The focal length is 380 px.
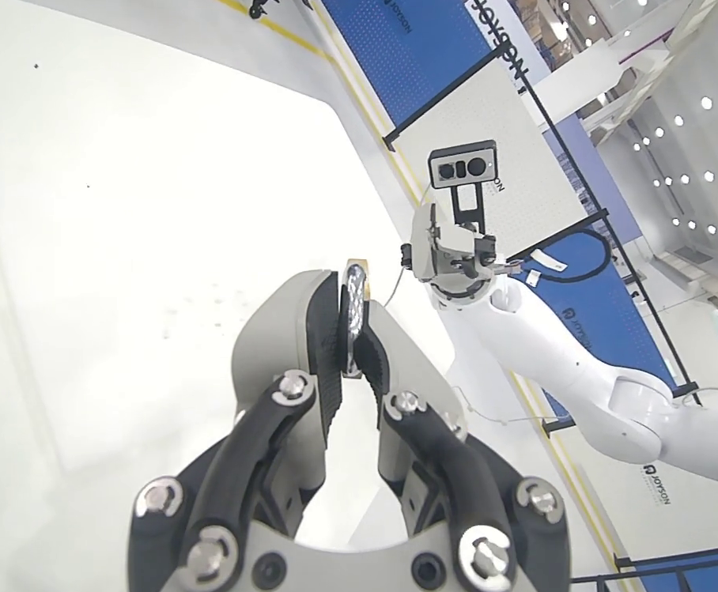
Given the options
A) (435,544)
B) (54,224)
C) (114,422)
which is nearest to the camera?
(435,544)

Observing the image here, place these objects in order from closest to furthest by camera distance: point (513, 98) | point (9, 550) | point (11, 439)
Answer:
point (9, 550) → point (11, 439) → point (513, 98)

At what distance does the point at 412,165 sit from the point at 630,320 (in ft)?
6.74

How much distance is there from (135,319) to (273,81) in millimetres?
2247

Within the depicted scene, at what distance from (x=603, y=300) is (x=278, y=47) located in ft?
9.39

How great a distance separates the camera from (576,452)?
10.732ft

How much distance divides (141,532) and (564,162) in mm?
3181

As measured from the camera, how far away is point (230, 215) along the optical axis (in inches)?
16.45

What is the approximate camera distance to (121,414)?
251 mm

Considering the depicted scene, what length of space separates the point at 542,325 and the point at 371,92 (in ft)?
10.47

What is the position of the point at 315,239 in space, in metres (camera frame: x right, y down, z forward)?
(-0.060, -0.079, 0.534)

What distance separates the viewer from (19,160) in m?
0.26

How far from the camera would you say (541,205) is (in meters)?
2.77

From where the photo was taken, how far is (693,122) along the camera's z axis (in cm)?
542.2

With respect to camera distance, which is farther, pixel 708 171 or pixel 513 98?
pixel 708 171

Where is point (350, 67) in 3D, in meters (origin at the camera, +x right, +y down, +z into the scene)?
(-0.069, -1.896, 3.159)

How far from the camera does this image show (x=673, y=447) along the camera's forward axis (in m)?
0.43

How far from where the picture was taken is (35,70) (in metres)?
0.30

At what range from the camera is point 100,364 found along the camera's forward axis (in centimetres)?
25.3

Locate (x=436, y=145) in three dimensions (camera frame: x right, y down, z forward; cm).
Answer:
(62.1, -120.2, 304.3)

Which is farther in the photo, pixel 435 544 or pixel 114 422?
pixel 114 422

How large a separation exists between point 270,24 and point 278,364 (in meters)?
2.97

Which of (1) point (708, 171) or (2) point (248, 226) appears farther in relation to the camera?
(1) point (708, 171)
